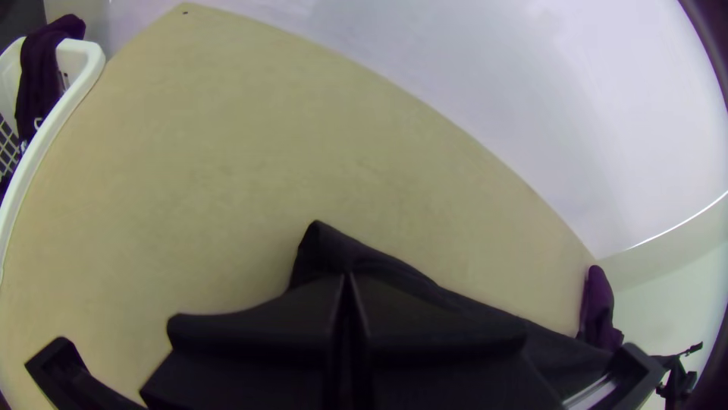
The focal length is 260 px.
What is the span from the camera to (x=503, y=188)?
322 mm

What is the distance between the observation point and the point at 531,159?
0.46 m

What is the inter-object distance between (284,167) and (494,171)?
0.29 meters

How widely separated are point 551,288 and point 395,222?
33.6 cm

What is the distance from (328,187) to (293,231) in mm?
45

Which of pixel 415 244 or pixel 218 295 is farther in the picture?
pixel 415 244

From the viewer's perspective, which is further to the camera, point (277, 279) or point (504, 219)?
point (504, 219)

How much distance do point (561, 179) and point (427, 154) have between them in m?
0.47

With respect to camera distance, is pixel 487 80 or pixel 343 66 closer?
pixel 343 66

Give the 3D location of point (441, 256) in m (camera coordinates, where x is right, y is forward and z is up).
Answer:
(0.089, 0.228, -0.043)

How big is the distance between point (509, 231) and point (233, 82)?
14.17 inches

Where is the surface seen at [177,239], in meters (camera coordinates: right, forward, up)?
(-0.107, 0.141, -0.019)

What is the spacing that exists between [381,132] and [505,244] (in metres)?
0.21

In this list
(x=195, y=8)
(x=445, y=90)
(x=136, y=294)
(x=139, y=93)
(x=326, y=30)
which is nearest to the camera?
(x=136, y=294)

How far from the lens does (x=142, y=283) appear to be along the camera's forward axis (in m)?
0.12

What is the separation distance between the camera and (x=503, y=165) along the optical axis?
0.35 m

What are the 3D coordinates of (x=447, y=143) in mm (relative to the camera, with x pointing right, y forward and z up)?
(123, 292, 79)

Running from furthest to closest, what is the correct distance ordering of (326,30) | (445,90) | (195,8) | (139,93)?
(445,90) > (326,30) > (195,8) > (139,93)

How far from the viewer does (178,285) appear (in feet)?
0.43

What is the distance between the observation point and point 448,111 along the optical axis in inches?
16.76

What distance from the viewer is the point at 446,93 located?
1.295 feet

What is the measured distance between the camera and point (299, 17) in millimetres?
329

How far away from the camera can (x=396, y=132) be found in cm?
25.7
